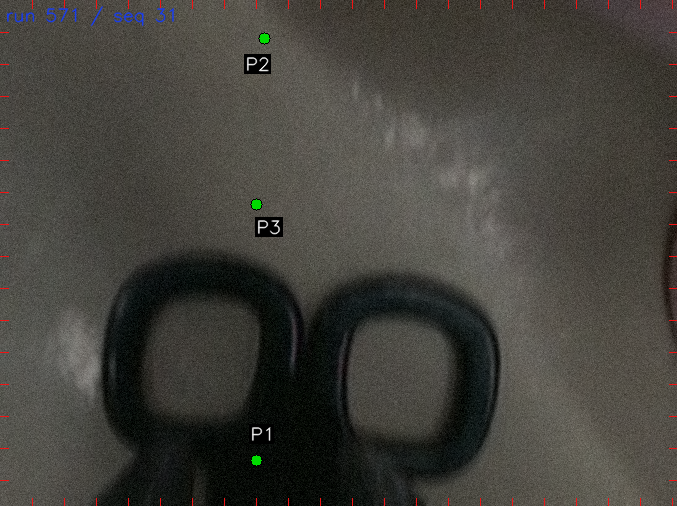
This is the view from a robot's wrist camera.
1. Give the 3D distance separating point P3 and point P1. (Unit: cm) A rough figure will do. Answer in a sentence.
Between point P3 and point P1, the distance is 4 cm.
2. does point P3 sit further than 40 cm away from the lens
no
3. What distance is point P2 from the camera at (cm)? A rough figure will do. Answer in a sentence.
In this image, the depth of point P2 is roughly 15 cm.
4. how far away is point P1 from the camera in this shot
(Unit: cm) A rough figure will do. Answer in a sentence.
Point P1 lies at roughly 15 cm from the camera.
